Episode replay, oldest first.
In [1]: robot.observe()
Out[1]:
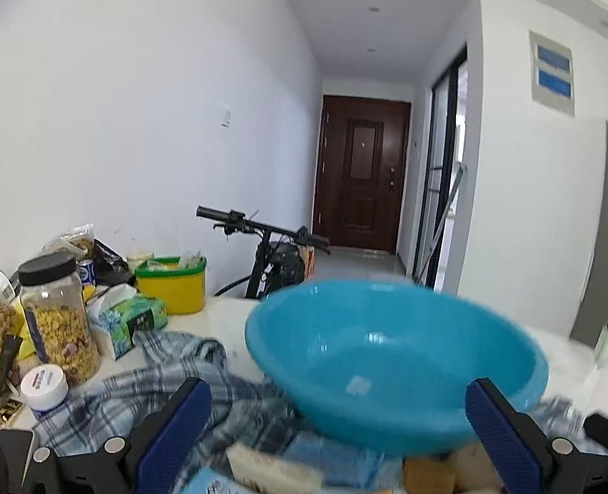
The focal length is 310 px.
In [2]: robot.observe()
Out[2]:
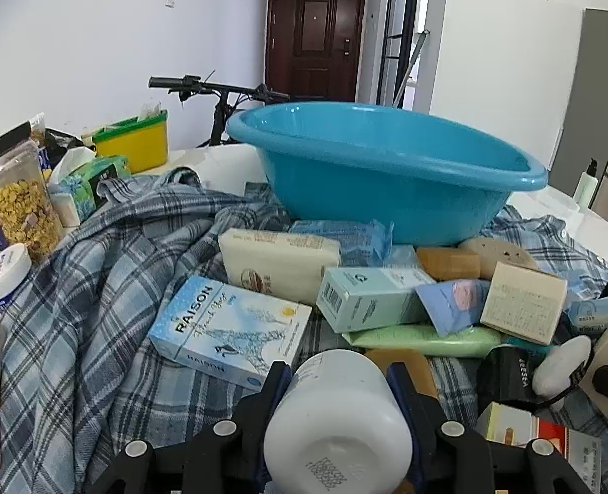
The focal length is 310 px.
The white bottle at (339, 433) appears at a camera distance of 6.1 cm.
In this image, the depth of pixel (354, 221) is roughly 23.3 cm.
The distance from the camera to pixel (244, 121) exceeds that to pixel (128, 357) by 14.4 cm.
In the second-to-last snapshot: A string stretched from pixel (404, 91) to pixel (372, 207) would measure 171.2 cm.
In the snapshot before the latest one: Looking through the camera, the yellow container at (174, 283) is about 52.8 cm away.
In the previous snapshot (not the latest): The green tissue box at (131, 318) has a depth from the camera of 41.5 cm.
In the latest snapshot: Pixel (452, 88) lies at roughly 142.2 cm from the camera.
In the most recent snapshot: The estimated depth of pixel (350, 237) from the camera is 21.1 cm.
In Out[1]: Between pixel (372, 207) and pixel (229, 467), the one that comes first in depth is pixel (229, 467).
